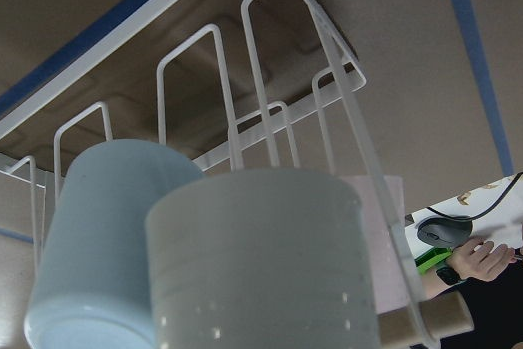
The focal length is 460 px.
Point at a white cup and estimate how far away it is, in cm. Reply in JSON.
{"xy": [262, 288], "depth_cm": 9.5}
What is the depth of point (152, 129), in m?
0.322
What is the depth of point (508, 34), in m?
0.294
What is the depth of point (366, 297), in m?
0.108
